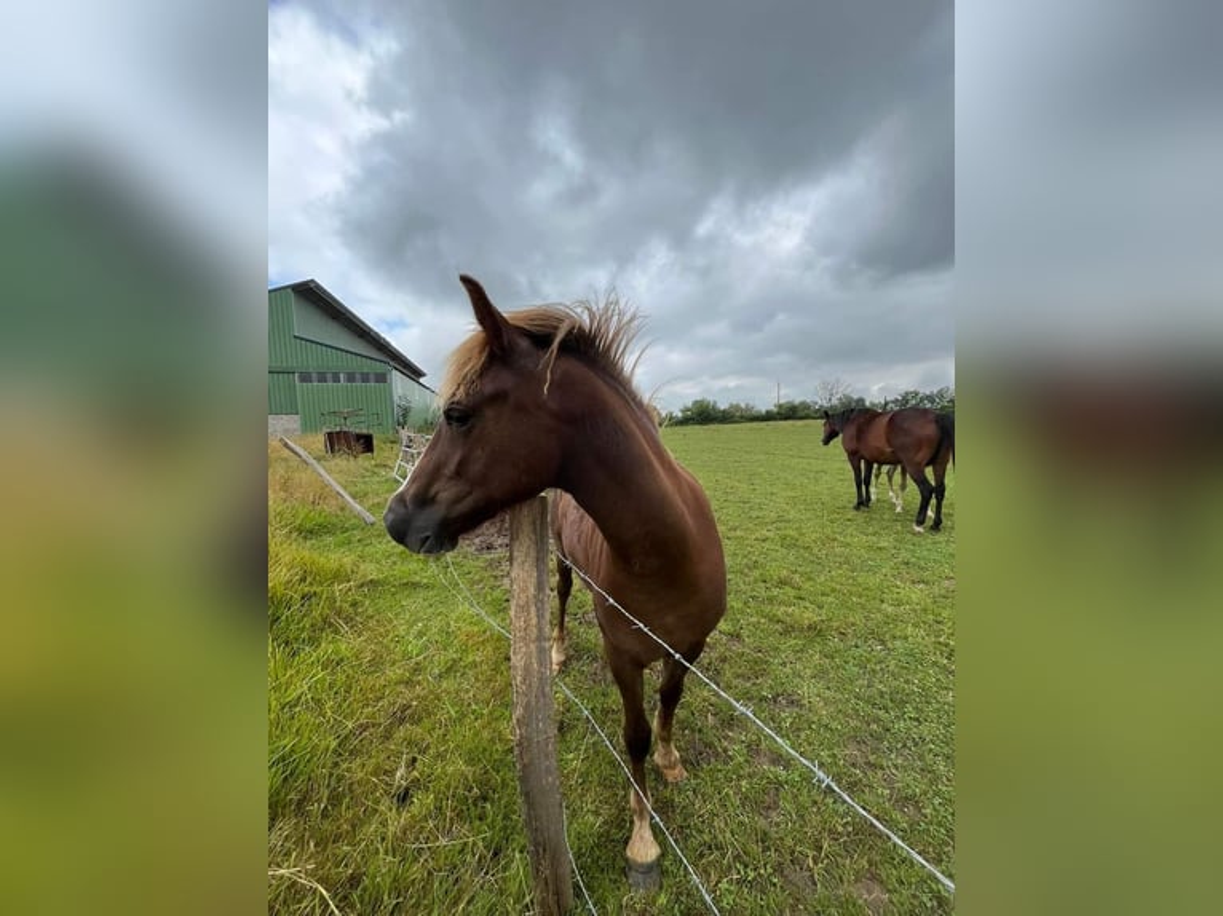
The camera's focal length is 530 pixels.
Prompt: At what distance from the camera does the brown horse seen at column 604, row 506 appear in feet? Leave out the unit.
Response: 4.2

